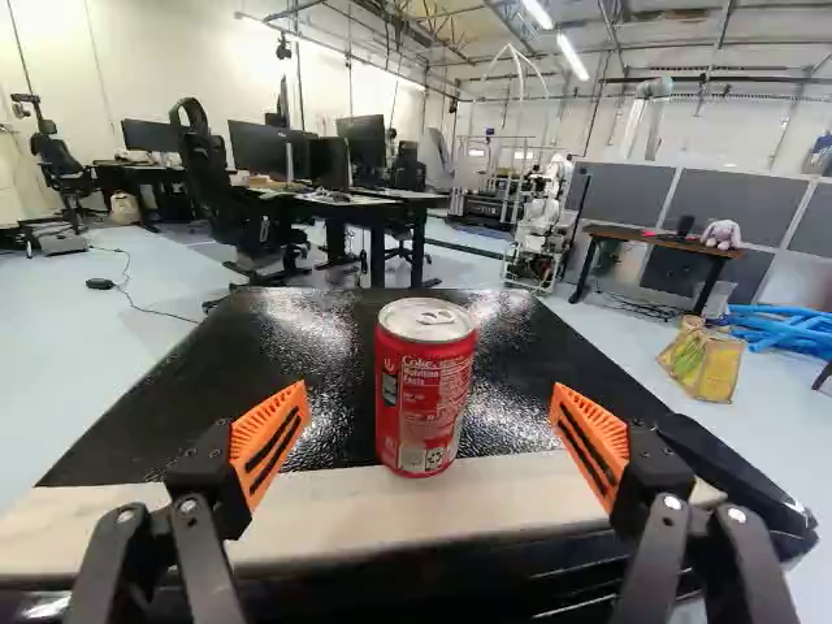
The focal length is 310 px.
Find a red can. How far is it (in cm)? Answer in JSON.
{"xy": [425, 391], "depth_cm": 16.7}
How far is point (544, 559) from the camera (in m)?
0.172
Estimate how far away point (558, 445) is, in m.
0.240
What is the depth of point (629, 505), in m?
0.113
